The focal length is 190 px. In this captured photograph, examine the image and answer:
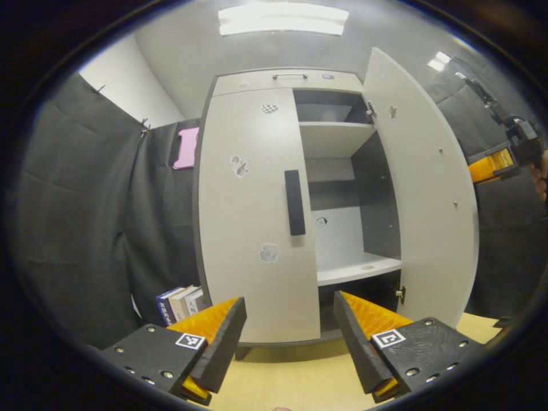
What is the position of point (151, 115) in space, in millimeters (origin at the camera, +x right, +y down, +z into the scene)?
(-1456, -1194, 1533)

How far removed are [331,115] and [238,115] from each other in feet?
1.257

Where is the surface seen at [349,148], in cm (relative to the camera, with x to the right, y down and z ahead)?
(28.0, -24.6, 61.9)

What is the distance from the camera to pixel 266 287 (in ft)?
1.285

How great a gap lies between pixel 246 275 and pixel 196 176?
1.022 ft

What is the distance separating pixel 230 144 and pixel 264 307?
484 millimetres

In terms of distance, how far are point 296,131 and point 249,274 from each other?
431mm

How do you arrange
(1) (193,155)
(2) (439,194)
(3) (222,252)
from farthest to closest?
(1) (193,155), (3) (222,252), (2) (439,194)

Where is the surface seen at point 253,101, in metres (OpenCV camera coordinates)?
(-0.069, -0.372, 0.488)

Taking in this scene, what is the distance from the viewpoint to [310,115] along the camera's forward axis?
0.630 meters

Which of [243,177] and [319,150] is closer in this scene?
[243,177]

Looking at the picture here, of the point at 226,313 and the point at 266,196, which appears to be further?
the point at 266,196

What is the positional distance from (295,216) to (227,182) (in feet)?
0.624

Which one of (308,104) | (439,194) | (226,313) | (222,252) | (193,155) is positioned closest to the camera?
(226,313)

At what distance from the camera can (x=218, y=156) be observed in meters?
0.452

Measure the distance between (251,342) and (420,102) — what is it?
0.789 meters

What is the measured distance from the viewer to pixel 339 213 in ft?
2.352

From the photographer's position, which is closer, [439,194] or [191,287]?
[439,194]

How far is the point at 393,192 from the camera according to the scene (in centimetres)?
43.6

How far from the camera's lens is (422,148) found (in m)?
0.281

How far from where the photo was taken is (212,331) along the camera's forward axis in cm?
8.2

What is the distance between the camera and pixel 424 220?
12.15 inches

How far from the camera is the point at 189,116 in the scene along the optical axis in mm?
2443
